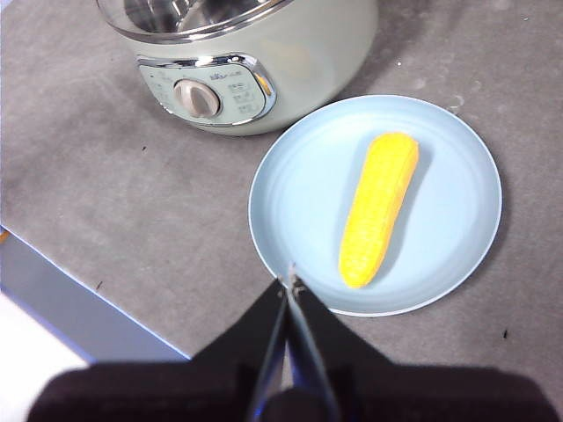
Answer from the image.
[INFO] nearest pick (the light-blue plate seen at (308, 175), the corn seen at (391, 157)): corn
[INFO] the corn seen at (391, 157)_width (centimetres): 3
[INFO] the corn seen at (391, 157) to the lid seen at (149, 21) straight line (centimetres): 27
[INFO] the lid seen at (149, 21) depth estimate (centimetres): 38
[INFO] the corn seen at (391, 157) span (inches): 5
